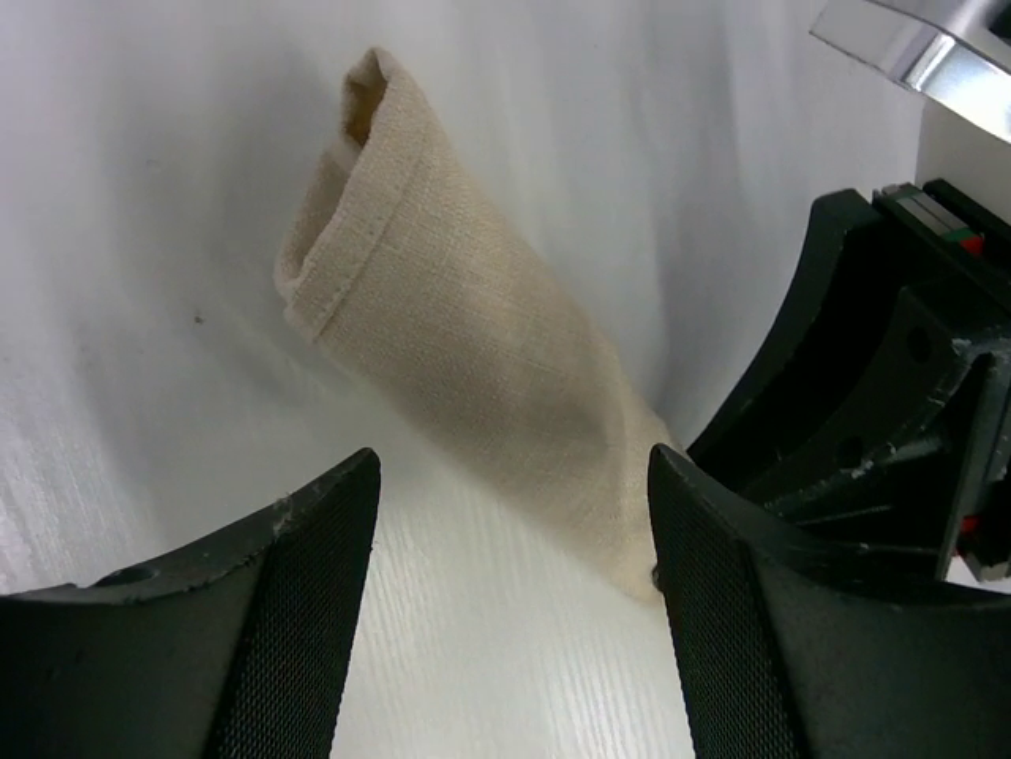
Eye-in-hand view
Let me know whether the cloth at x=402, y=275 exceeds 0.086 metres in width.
No
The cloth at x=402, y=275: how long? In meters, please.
0.165 metres
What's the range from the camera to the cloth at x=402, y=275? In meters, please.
0.150 metres
